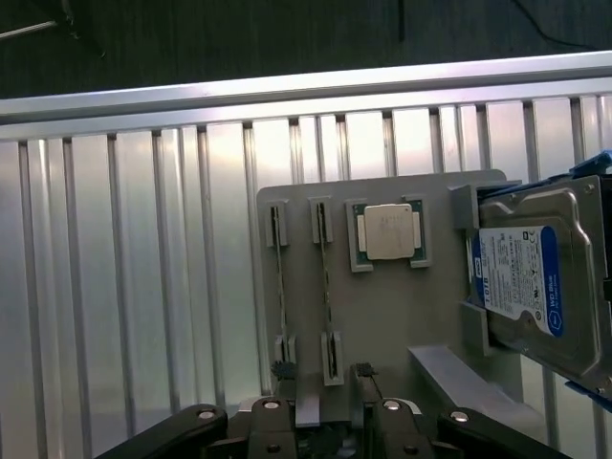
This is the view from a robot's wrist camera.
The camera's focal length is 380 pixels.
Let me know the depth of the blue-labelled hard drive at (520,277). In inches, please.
8.9 in
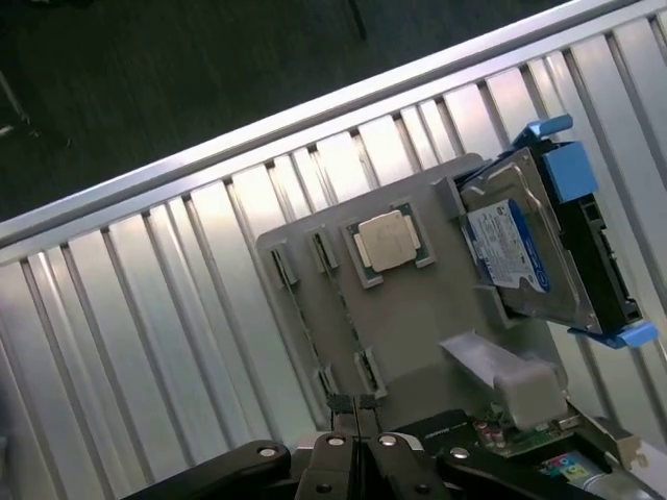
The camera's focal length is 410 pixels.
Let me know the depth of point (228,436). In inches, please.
14.1 in
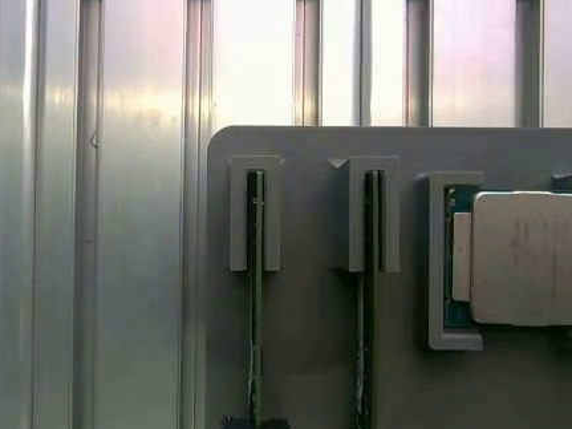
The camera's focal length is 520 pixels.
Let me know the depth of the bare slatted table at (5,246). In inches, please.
7.1 in
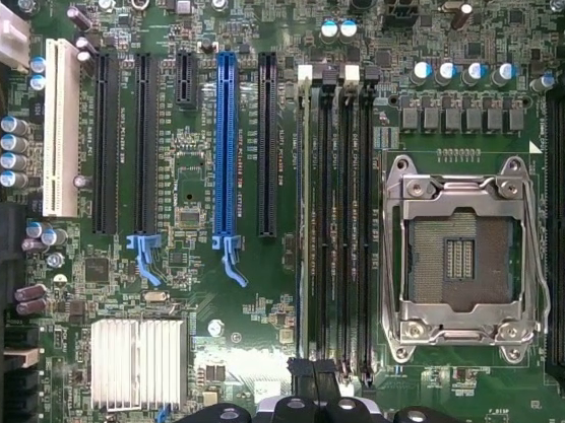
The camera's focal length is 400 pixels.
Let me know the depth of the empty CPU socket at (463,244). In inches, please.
7.6 in
